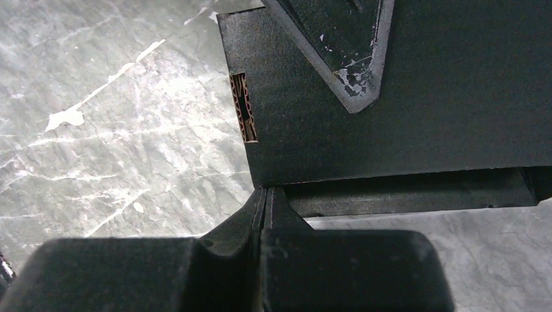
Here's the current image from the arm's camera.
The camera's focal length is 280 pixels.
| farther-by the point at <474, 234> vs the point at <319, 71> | 6.8cm |
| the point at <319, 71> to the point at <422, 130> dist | 5.3cm |
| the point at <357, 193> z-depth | 15.6cm |
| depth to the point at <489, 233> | 17.1cm |
